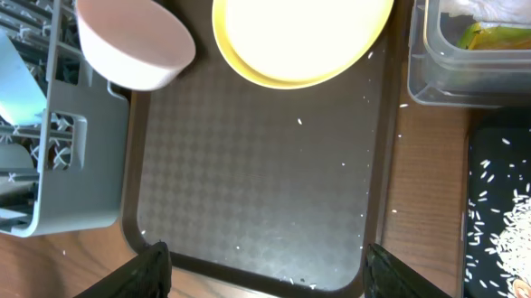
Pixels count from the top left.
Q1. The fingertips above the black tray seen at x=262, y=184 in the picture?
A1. No.

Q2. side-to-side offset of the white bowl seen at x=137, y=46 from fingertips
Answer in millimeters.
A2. Around 130 mm to the left.

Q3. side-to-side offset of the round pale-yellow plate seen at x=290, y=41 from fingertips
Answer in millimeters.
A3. Around 27 mm to the right.

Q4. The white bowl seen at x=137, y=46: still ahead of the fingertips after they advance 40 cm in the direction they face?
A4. no

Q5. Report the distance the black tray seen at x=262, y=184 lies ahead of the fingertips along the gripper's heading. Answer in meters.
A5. About 0.21 m.

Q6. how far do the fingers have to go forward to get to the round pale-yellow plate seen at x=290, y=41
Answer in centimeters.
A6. Estimated 26 cm.

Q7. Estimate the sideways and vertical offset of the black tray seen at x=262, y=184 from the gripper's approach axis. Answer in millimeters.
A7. Move 2 mm to the left and 83 mm down.

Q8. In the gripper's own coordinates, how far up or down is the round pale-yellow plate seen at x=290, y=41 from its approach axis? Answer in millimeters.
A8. It's 58 mm up.

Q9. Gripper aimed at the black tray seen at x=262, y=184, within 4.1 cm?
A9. no

